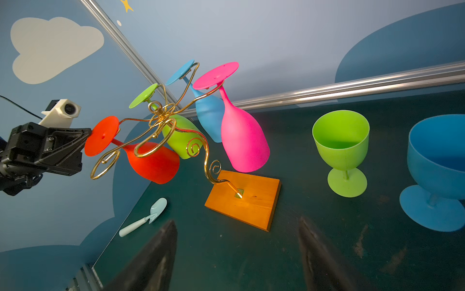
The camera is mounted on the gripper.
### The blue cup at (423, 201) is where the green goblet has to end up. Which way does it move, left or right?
right

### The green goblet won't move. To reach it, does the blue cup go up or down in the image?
up

